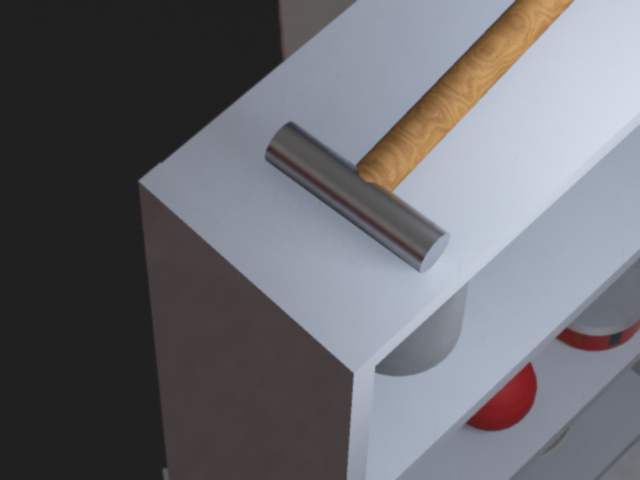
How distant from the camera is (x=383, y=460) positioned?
56.90 inches

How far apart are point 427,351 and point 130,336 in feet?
4.506

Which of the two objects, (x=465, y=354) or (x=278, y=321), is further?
(x=465, y=354)

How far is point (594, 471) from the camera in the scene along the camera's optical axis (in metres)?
1.923

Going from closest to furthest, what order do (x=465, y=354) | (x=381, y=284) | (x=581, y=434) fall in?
(x=381, y=284), (x=465, y=354), (x=581, y=434)

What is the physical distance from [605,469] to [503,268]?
46.6 cm

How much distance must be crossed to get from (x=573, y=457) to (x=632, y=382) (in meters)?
0.088

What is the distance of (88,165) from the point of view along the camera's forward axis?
2907 mm

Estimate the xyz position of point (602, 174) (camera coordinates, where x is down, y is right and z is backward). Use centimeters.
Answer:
(-4.4, 19.0, -155.0)

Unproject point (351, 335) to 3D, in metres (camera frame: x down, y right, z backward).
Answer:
(0.051, 0.017, -1.241)

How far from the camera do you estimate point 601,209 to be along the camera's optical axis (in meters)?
1.536

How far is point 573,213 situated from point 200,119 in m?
1.451

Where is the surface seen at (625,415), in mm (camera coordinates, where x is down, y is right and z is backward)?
(148, 258, -1948)

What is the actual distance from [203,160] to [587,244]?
13.27 inches

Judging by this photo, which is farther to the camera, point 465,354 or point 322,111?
point 465,354

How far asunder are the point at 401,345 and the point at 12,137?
5.137 feet

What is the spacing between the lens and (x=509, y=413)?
1.656 meters

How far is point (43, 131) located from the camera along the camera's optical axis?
9.614ft

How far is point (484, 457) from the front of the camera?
1687mm

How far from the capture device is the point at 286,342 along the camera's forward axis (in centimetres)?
127.7

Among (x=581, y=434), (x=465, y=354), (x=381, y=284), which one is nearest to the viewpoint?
(x=381, y=284)

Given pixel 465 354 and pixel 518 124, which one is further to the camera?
pixel 465 354

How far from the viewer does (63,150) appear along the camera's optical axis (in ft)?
9.570
